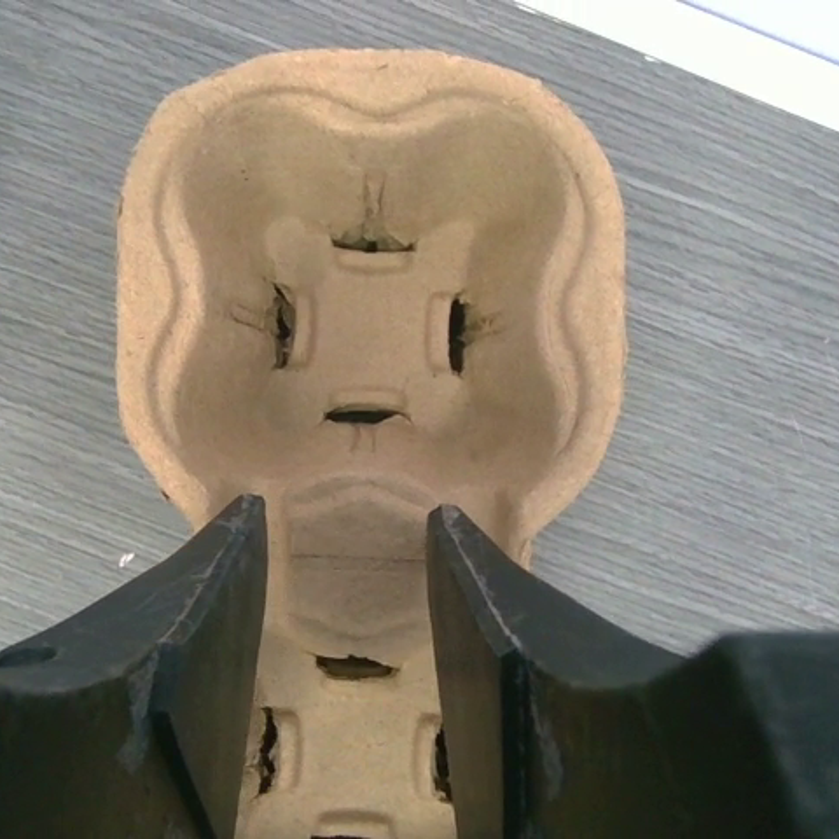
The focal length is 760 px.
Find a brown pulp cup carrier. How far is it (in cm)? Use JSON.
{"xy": [371, 228], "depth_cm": 19.5}
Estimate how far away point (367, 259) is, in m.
0.199
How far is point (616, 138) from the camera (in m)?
0.240
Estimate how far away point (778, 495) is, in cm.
23.6
